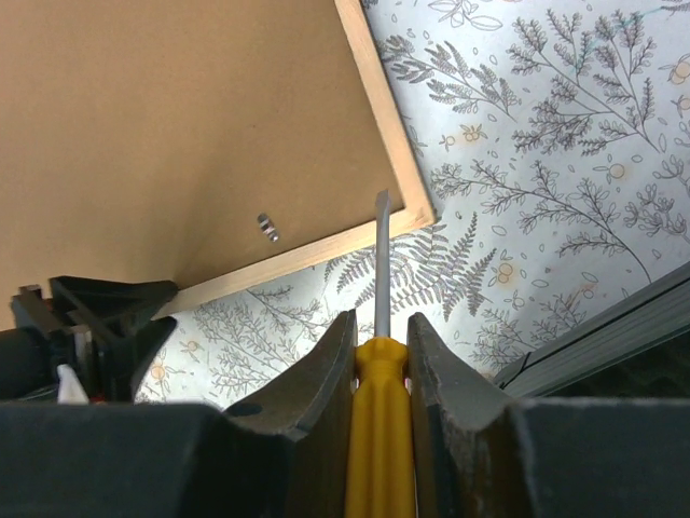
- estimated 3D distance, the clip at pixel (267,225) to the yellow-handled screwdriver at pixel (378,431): 262 millimetres.
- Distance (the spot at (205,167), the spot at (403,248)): 158 millimetres.
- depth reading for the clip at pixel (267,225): 348 millimetres.
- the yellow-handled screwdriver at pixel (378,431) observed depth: 101 millimetres.
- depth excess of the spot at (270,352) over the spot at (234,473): 329 millimetres.
